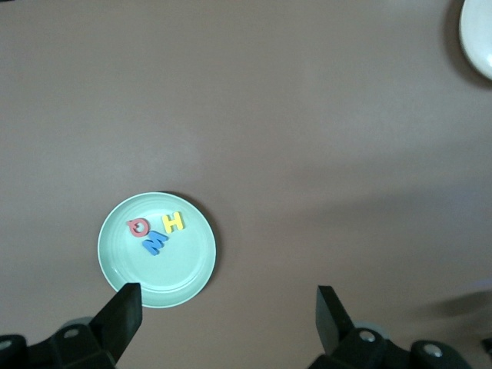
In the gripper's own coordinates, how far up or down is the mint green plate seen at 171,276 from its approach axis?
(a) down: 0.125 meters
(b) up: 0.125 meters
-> a
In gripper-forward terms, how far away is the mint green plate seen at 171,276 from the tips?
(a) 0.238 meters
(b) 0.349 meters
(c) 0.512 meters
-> b
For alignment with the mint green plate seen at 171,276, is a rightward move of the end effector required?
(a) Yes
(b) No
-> b
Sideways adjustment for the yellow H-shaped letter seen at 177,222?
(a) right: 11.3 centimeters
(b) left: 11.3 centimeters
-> b
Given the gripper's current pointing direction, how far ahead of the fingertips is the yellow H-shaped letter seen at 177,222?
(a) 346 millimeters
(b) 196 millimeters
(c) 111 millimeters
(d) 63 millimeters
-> a
